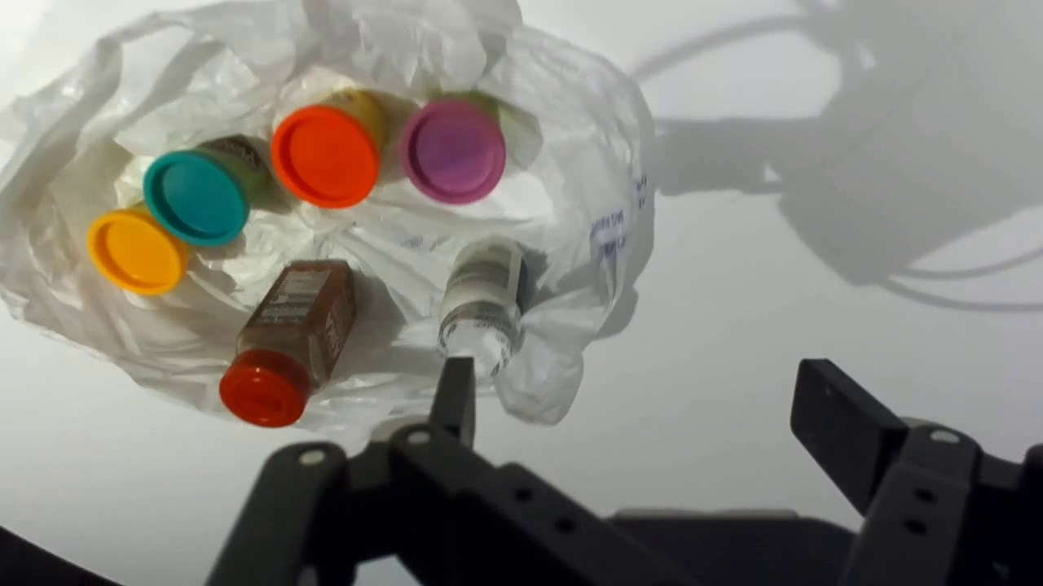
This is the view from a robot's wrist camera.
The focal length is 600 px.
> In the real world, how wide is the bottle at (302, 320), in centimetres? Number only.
5.3
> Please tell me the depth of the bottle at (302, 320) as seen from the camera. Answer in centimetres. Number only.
33.2
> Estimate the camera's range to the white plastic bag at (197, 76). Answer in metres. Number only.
0.297
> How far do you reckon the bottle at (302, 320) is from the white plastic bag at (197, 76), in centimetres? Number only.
13.4
